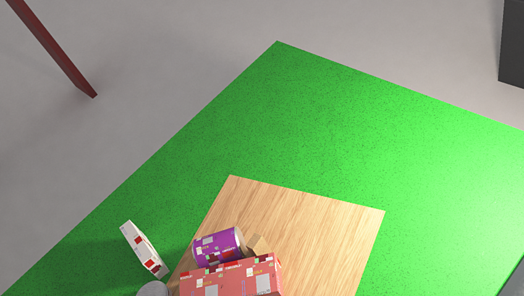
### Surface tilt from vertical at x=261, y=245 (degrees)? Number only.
0

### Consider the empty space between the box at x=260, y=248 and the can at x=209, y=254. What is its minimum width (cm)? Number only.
1.7

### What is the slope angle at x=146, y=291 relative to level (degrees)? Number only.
0

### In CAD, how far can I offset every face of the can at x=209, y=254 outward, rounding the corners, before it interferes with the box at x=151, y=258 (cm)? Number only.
8.7

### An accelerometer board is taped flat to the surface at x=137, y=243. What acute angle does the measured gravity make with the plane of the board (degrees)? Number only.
90

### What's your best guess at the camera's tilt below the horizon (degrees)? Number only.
47

